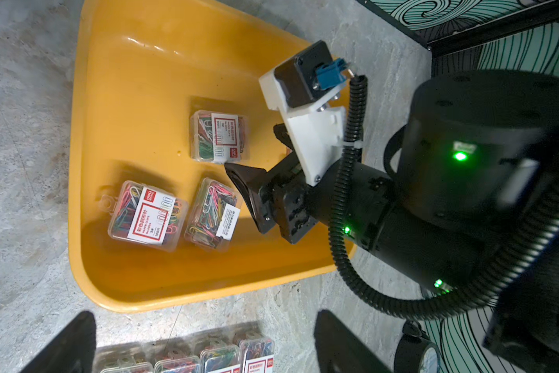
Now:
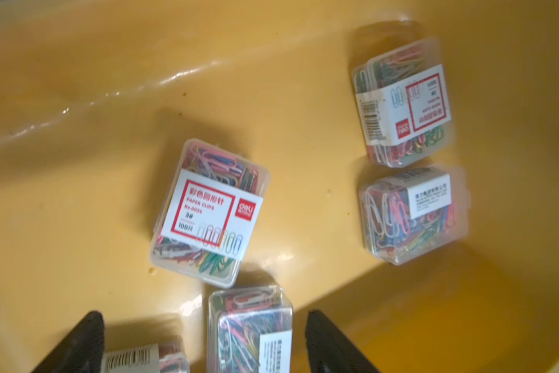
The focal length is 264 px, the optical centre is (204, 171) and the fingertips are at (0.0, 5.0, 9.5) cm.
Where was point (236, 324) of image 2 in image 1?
[216, 193]
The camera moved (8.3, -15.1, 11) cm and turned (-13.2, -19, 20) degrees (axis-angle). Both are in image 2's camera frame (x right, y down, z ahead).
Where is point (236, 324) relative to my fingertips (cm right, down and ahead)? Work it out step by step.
Same point in image 1: (216, 193)
Lens distortion: small
Corrected for the turn = (216, 193) rotated by (13.2, 19, -20) degrees = (304, 110)
Parallax in y = 110 - 324 = -214 px
Pixels from centre = 110 - 171 = -61 px
Depth = (focal length · move down - pixels from centre · move ahead) / parallax = (264 · (-15.1) - (-61) · 11) / (-214) = (-3986.4 - (-671)) / (-214) = -3315.4 / (-214) = 15.5 cm
Right of the camera ≈ 1.9 cm
Down from the camera ≈ 8.4 cm
Offset = (right, down, depth) - fingertips = (1.9, 8.4, 15.5) - (0.0, 5.0, 9.5) = (1.9, 3.4, 6.0) cm
Between the fingers? no
